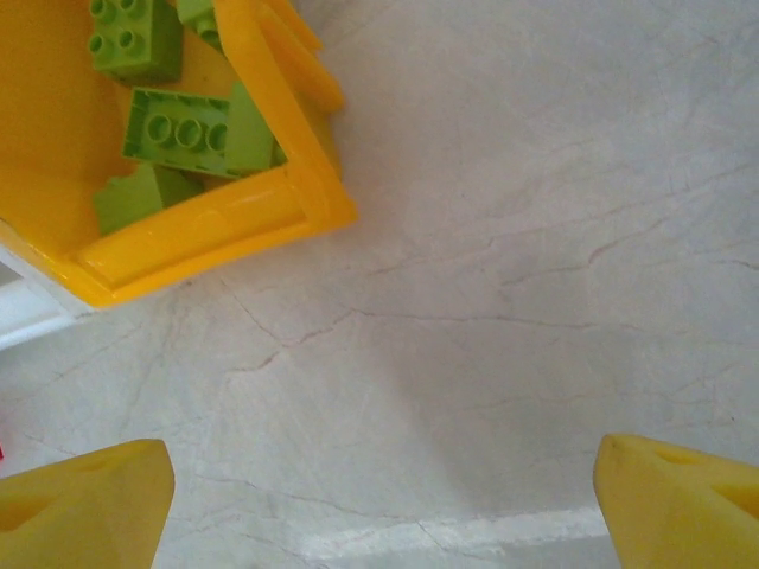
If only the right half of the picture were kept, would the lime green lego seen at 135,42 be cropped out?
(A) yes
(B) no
(A) yes
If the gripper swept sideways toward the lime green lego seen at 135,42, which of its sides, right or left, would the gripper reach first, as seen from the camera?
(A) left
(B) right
(B) right
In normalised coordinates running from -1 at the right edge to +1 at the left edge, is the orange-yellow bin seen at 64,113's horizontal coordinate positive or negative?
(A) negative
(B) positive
(B) positive
